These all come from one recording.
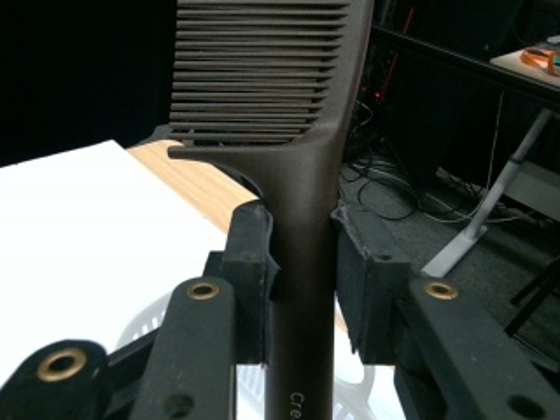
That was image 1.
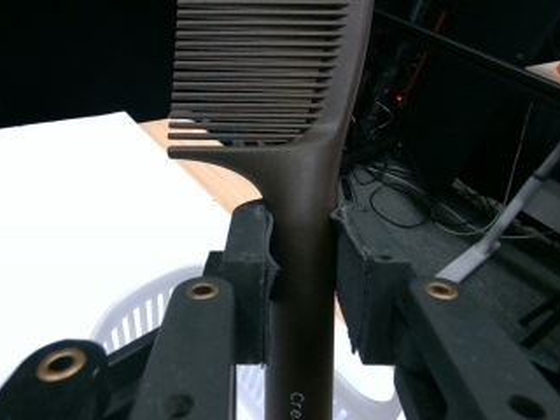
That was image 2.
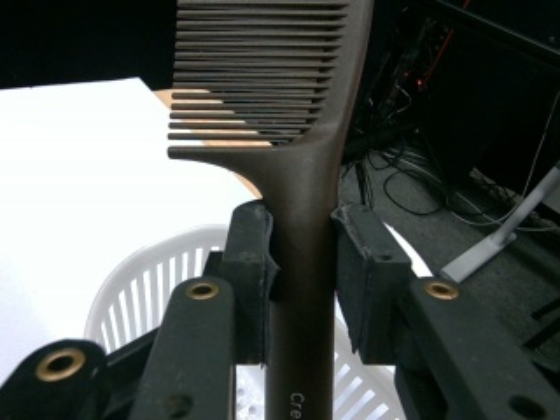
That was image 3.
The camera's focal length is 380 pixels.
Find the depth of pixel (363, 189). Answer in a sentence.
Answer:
From the viewpoint of this photo, pixel (363, 189) is 61.3 in away.
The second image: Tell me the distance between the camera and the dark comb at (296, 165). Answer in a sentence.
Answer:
In camera coordinates, the dark comb at (296, 165) has a depth of 3.2 in.
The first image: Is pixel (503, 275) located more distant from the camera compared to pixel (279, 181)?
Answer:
Yes
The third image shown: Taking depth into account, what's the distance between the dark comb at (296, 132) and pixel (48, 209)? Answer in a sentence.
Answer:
The vector from the dark comb at (296, 132) to pixel (48, 209) has a length of 10.6 in.
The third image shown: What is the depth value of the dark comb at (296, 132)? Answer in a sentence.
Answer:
The distance between the lens and the dark comb at (296, 132) is 3.2 in.
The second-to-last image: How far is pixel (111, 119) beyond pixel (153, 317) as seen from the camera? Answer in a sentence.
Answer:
Pixel (111, 119) is more remote from the camera than pixel (153, 317) by 10.6 in.
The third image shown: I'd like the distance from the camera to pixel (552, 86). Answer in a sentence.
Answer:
The camera depth at pixel (552, 86) is 52.3 in.
